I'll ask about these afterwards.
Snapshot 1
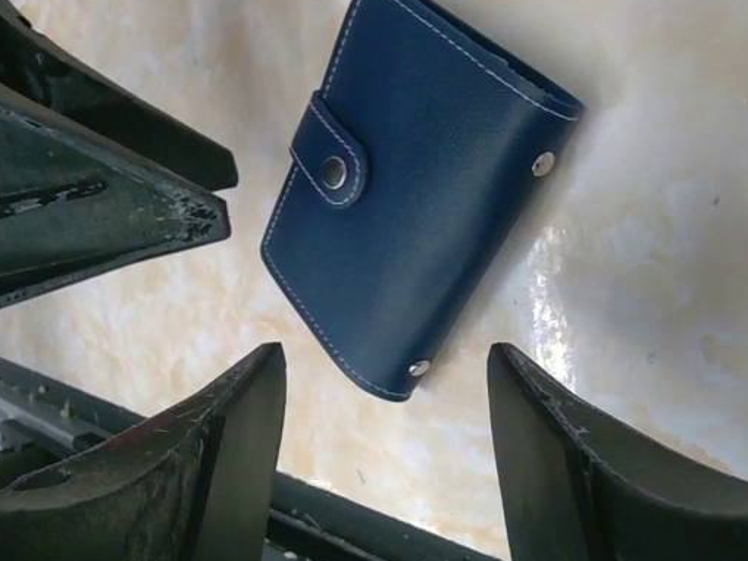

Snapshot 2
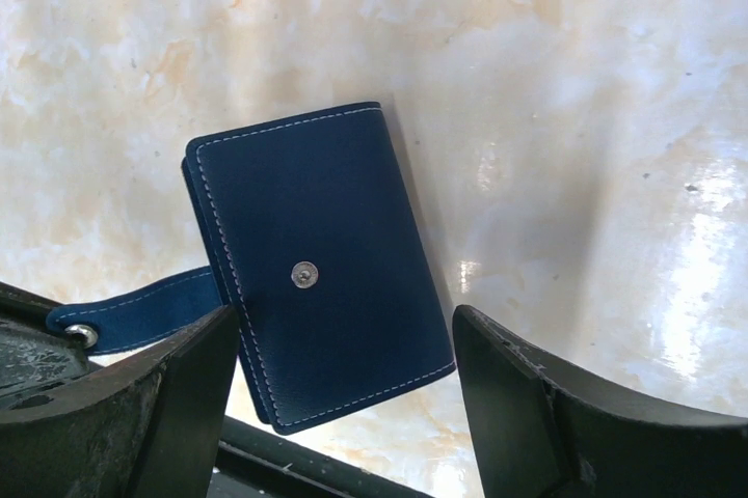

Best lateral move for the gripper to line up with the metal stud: left.
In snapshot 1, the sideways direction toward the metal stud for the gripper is right.
